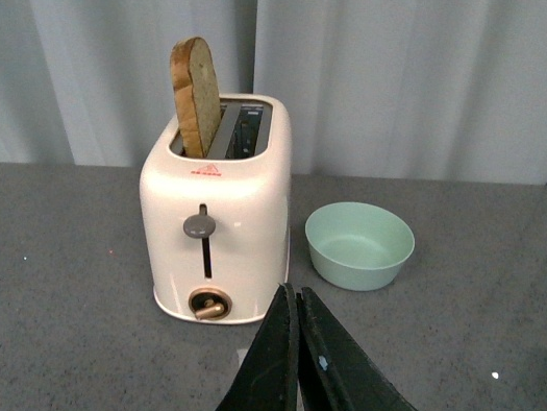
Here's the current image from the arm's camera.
What depth does the camera see the spot at pixel (6, 180) at? Use a full sentence.
The spot at pixel (6, 180) sits 64.8 cm from the camera.
Work out how far the spot at pixel (348, 402) is from the spot at pixel (6, 180). Use a full sentence.
The estimated distance from the spot at pixel (6, 180) to the spot at pixel (348, 402) is 73.5 cm.
Is the spot at pixel (4, 87) at less than 100 cm from the camera?
yes
Find the distance between the spot at pixel (84, 6) and the camera. Use a full sentence.
The camera is separated from the spot at pixel (84, 6) by 54.3 cm.
How far is the spot at pixel (131, 390) from me, looking through this camera? Use a full sentence.
In this image, the depth of the spot at pixel (131, 390) is roughly 34.1 cm.
What's the distance to the spot at pixel (348, 402) from the camera position? Use a full sentence.
The spot at pixel (348, 402) appears at a camera distance of 6.4 cm.
100 cm: is the spot at pixel (115, 75) farther than that from the camera?
no
